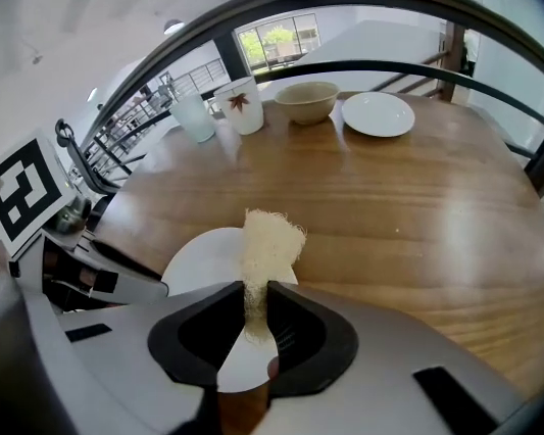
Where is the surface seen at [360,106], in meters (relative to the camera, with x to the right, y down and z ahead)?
(0.165, -0.197, 0.222)

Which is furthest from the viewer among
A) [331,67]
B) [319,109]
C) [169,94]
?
[169,94]

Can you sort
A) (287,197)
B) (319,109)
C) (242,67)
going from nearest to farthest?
(287,197), (319,109), (242,67)

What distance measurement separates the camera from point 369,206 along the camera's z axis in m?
0.15

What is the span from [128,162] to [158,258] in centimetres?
123.4

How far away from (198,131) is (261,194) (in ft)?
0.81

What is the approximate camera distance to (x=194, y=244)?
0.16 metres

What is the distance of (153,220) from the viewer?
0.22 metres

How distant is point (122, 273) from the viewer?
10.4cm

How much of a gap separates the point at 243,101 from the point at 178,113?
6.31 inches

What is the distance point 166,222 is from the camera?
21.1 centimetres

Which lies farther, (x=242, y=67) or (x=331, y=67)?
(x=242, y=67)

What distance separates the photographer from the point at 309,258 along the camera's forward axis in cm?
13.8

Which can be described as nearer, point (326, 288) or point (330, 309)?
point (330, 309)

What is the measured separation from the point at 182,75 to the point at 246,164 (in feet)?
15.88

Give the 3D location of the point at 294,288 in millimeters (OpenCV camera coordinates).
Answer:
(14, 45, 94)

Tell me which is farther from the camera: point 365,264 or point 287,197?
point 287,197

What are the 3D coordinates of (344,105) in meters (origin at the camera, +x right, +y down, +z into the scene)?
(0.132, -0.195, 0.223)

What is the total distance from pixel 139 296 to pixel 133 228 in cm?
18.8

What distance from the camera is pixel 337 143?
0.20 meters

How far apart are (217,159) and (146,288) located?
0.740 ft

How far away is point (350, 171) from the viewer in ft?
0.57

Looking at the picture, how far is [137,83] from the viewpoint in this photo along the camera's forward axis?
34.6 cm
